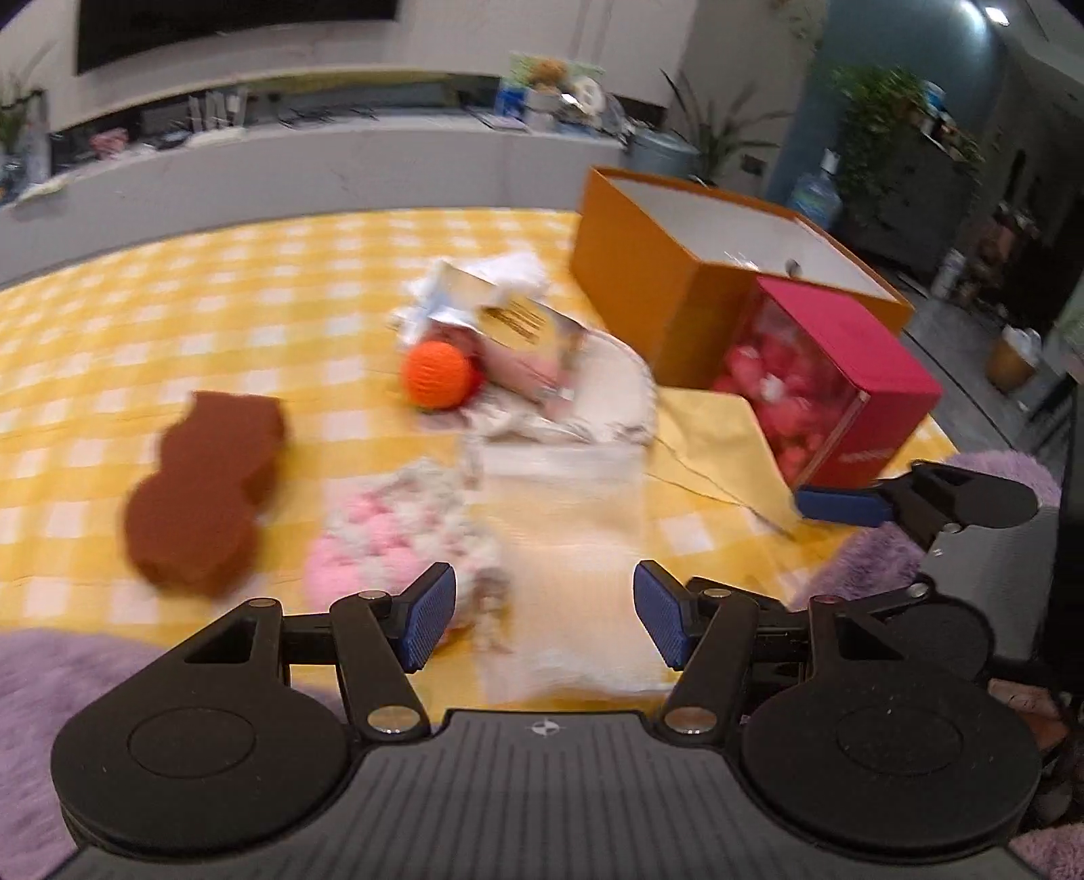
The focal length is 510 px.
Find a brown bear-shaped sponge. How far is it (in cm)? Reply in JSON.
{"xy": [190, 518], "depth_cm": 19.5}
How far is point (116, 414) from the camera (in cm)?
25.9
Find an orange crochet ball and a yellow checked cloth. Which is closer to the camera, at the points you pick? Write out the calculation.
Orange crochet ball: pixel (434, 367), depth ~ 29.5 cm
Yellow checked cloth: pixel (257, 292), depth ~ 38.0 cm
Comparison: 29.5 < 38.0
Answer: orange crochet ball
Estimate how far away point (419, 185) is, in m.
1.512
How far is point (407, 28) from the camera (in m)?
1.241
